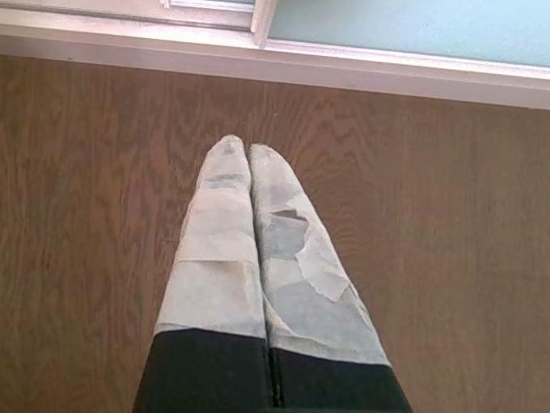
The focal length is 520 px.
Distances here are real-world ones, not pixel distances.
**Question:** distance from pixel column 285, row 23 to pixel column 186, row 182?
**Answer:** 21.2 centimetres.

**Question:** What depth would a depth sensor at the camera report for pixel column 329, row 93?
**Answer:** 66.2 centimetres.

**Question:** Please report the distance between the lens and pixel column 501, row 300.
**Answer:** 66.3 centimetres.

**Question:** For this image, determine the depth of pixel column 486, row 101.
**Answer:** 68.9 centimetres.

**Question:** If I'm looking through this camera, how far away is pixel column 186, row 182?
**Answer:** 61.7 centimetres.

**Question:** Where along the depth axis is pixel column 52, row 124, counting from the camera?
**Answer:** 60.2 centimetres.

